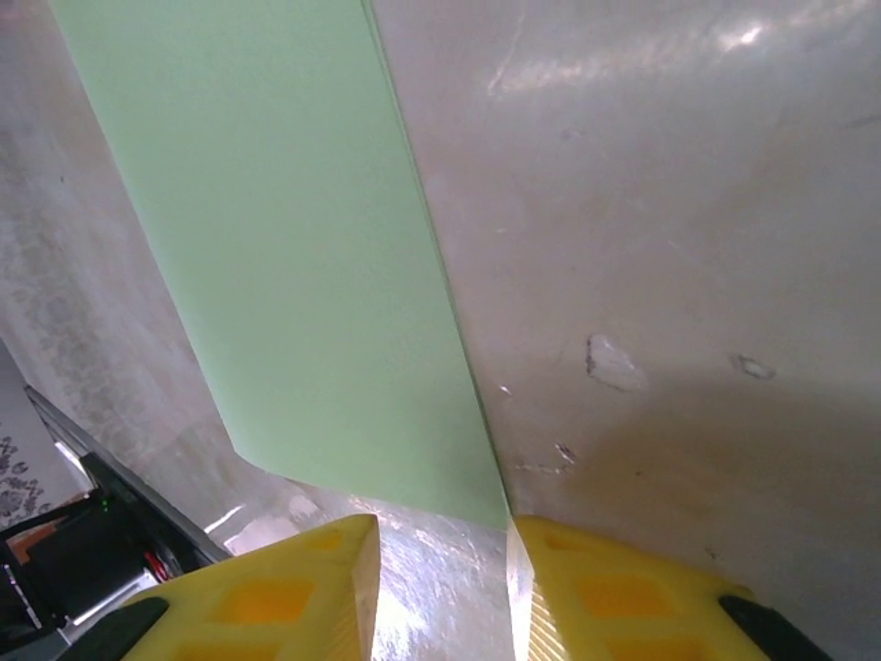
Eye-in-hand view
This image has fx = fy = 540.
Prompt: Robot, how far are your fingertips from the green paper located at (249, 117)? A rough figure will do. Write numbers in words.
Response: Three inches.

